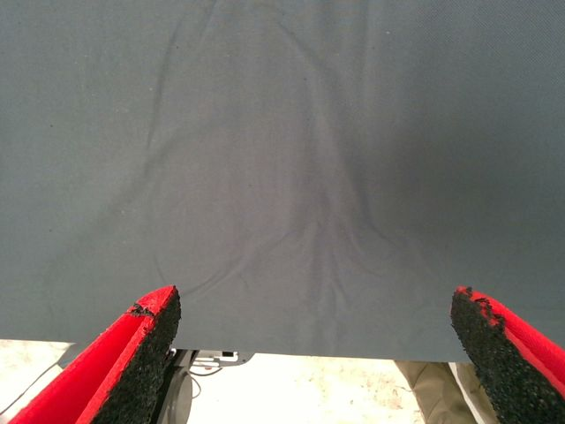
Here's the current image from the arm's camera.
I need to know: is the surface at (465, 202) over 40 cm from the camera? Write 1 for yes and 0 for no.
0
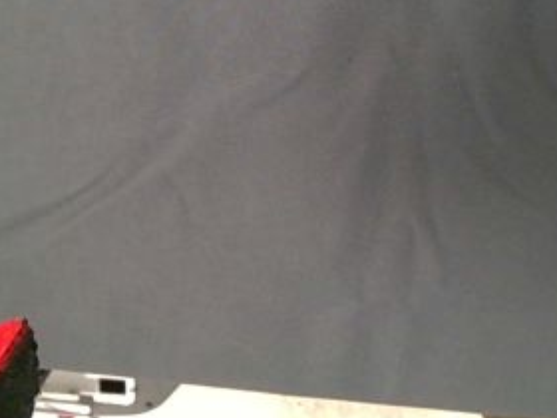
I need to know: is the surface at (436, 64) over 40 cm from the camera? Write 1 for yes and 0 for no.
0
